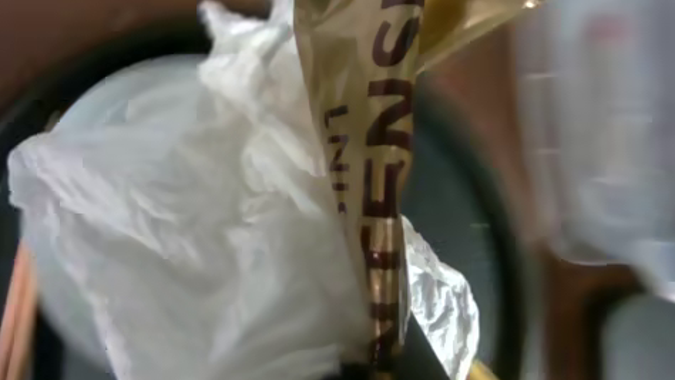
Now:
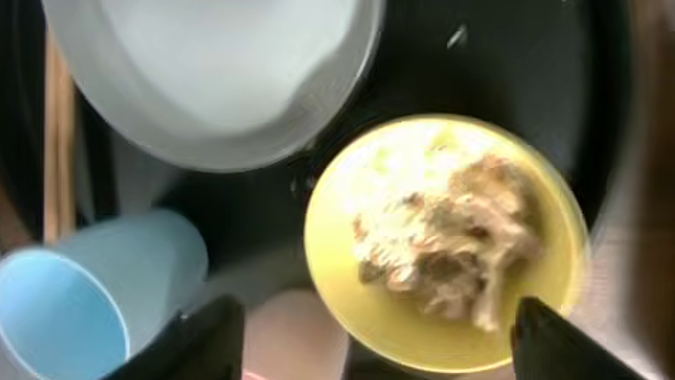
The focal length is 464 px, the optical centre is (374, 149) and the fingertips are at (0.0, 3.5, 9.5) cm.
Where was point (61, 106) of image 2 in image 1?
[19, 331]
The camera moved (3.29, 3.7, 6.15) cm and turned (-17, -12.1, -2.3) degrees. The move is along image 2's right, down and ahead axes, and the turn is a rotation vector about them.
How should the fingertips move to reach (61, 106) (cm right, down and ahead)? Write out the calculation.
Match in image 1: (19, 331)
Lens distortion: small
With the camera's turn undone = (19, 331) rotated by (17, 12.1, 2.3) degrees = (166, 163)
Shift in x = 166 - 61 = 105 px
Pixels from centre = 166 - 374 = -208 px
Depth = (focal length × move right - pixels from centre × move ahead) / shift = (464 × 3.29 - (-208) × 6.15) / 105 = (1526.56 - (-1279.2)) / 105 = 2805.76 / 105 = 26.7 cm
Right of the camera ≈ -18.2 cm
Down from the camera ≈ -2.5 cm
From the fingertips = (right, down, depth) - fingertips = (-18.2, -2.5, 26.7) - (0.0, 3.5, 9.5) = (-18.2, -6.0, 17.2) cm
Between the fingers? no
